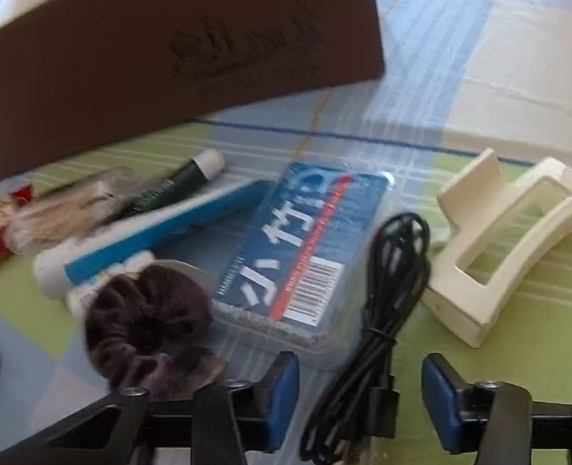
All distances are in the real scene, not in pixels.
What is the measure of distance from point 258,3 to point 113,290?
168 millimetres

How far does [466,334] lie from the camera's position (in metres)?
0.165

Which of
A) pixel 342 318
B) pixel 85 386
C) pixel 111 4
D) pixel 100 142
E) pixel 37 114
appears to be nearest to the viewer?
pixel 342 318

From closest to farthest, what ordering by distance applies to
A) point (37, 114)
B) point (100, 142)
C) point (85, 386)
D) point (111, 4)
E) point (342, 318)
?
1. point (342, 318)
2. point (85, 386)
3. point (111, 4)
4. point (37, 114)
5. point (100, 142)

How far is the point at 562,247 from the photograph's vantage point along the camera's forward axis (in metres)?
0.182

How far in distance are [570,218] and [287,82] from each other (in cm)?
18.9

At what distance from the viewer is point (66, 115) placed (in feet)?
0.986

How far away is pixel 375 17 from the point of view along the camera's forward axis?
0.244m

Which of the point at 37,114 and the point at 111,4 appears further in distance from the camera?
the point at 37,114

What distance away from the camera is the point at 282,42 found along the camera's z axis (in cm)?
25.9

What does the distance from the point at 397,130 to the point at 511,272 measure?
12.1cm

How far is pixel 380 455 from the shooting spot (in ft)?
0.459

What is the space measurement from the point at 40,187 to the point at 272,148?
0.192 m

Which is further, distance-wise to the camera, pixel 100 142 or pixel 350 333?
pixel 100 142

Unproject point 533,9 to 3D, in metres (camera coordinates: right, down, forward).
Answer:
(0.182, -0.175, 0.292)

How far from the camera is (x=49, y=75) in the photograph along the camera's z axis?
0.270m

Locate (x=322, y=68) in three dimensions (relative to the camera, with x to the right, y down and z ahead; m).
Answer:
(0.020, -0.101, 0.275)

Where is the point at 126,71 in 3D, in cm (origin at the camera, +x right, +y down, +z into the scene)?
(-10.4, -10.2, 27.3)

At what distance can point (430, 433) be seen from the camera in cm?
15.5

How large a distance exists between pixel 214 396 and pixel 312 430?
7.1 cm

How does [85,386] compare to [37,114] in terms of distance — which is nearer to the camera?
[85,386]

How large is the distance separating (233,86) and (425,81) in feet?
0.396

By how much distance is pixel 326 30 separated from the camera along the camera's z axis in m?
0.253
